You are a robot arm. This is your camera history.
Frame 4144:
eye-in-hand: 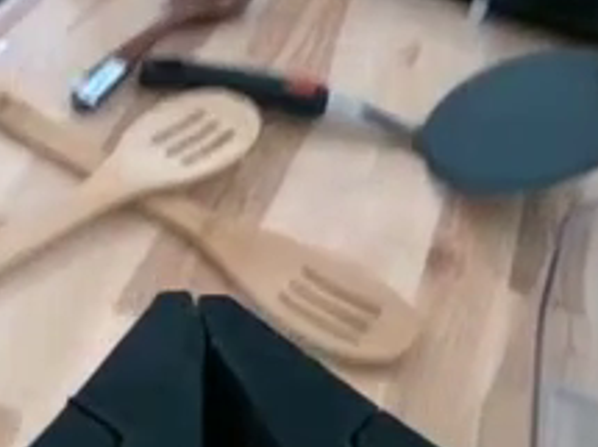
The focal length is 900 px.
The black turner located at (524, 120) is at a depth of 558mm.
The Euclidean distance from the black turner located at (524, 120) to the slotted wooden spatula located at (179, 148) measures 201mm.
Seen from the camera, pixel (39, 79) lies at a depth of 548mm.
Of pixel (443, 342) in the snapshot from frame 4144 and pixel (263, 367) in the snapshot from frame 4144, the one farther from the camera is pixel (443, 342) in the snapshot from frame 4144.
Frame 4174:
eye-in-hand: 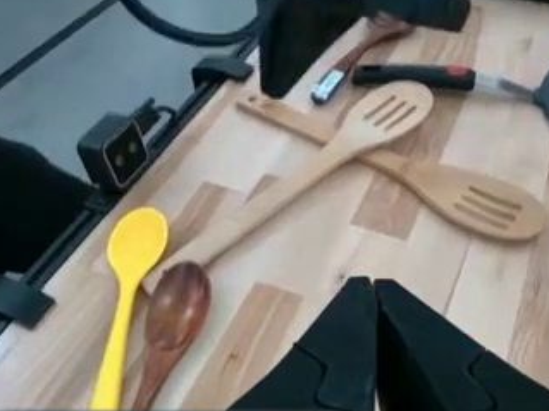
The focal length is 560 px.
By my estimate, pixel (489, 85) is 524mm from the camera.
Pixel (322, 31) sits 329mm from the camera.
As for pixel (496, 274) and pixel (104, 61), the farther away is pixel (104, 61).
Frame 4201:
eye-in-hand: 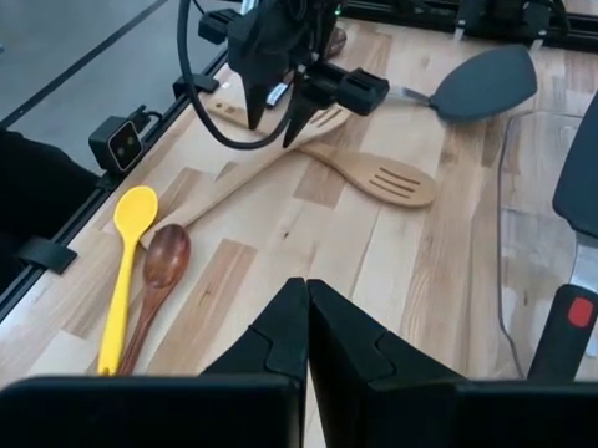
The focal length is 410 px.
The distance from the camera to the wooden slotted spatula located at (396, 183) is 435mm.
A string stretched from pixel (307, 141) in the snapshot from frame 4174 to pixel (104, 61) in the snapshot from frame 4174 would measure 1879mm.
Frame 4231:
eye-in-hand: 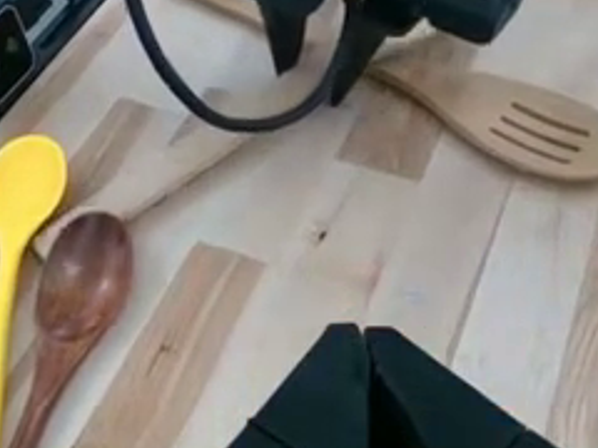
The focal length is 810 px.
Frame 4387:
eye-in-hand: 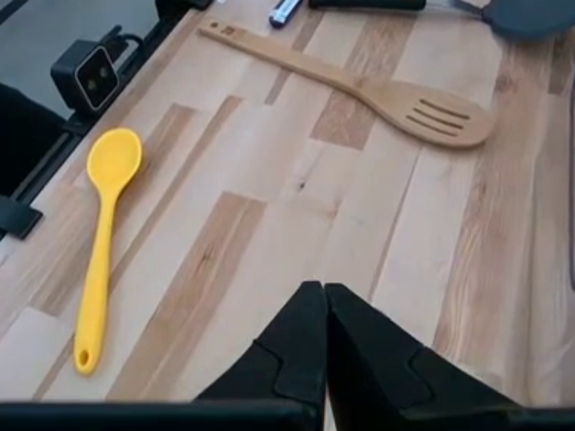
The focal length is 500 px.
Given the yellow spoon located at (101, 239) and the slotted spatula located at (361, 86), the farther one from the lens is the slotted spatula.
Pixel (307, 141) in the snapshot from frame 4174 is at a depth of 503mm.
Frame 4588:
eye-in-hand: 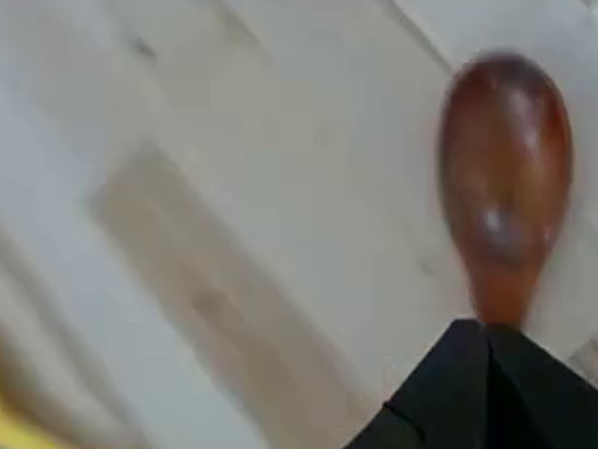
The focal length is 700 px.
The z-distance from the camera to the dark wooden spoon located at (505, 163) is 191mm.
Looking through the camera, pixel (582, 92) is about 211mm away.
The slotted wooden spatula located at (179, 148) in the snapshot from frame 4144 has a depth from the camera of 509mm.
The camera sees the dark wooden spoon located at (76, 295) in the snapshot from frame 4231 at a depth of 363mm.
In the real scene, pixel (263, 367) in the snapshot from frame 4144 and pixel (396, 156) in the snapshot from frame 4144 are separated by 493mm, point to point.
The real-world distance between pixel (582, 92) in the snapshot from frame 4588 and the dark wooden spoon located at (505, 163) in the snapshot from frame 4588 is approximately 44mm.
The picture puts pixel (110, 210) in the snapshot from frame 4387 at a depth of 370mm.
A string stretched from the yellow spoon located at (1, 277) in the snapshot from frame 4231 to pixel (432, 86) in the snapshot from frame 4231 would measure 245mm.
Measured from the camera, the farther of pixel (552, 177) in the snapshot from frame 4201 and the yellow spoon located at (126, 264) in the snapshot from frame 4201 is pixel (552, 177) in the snapshot from frame 4201.
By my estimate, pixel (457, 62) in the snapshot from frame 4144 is 666mm from the camera.
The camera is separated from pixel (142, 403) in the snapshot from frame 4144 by 75mm.
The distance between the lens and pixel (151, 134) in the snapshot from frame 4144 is 513mm.
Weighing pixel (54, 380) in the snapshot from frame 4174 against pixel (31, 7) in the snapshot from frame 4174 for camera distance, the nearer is pixel (54, 380) in the snapshot from frame 4174.
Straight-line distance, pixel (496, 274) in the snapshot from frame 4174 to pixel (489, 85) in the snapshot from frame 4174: 219mm.
